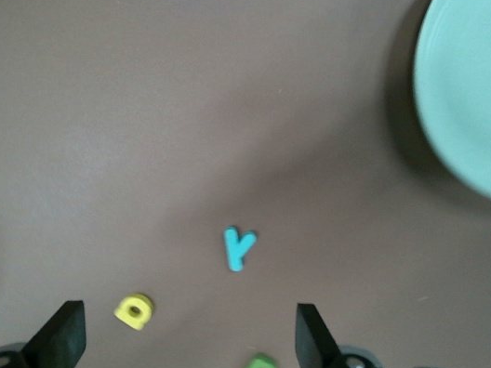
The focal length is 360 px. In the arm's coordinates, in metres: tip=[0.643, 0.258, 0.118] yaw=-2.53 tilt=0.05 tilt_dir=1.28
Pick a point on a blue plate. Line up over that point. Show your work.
Blue plate: at (463, 53)
Spot straight below the gripper: (208, 233)
Error right in the image ≈ 0.182 m
Error up in the image ≈ 0.132 m
Image right, in the arm's axes = (cos(yaw), sin(yaw)) = (cos(-2.53), sin(-2.53)) = (-0.819, -0.574)
Image up, in the arm's axes = (-sin(yaw), cos(yaw)) = (0.574, -0.819)
Move = error right × image right + error up × image up = 0.182 × (-0.819, -0.574) + 0.132 × (0.574, -0.819) = (-0.073, -0.213) m
Target = tip + move = (0.643, 0.258) + (-0.073, -0.213) = (0.570, 0.045) m
Distance to move = √((-0.073)² + (-0.213)²) = 0.225 m
Lined up before the move (within 0.02 m)? 0.225 ≥ 0.02, so no
